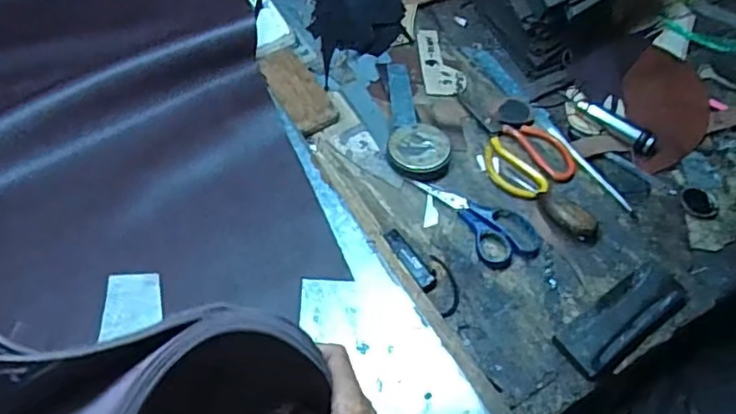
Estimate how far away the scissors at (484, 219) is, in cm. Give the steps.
Opposite edges: (409, 180), (538, 253)
Actual size across the view ≈ 17.0 cm
Apparent size = sqrt((538 - 409)^2 + (253 - 180)^2) = 148 px
Focal length ≈ 590 px
Depth = focal length * actual size / apparent size = 590 * 17.0 / 148 = 67.8 cm
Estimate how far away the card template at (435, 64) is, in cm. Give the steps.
Opposite edges: (435, 30), (447, 95)
Actual size across the view ≈ 9.4 cm
Apparent size = sqrt((447 - 435)^2 + (95 - 30)^2) = 66 px
Depth = focal length * actual size / apparent size = 590 * 9.4 / 66 = 84.0 cm
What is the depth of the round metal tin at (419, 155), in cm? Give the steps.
Opposite edges: (386, 152), (451, 152)
Actual size across the view ≈ 7.9 cm
Apparent size = 451 - 386 = 65 px
Depth = focal length * actual size / apparent size = 590 * 7.9 / 65 = 71.7 cm
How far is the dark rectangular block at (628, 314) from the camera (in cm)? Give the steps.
Opposite edges: (571, 363), (671, 274)
Actual size across the view ≈ 13.8 cm
Apparent size = sqrt((671 - 571)^2 + (363 - 274)^2) = 134 px
Depth = focal length * actual size / apparent size = 590 * 13.8 / 134 = 60.8 cm
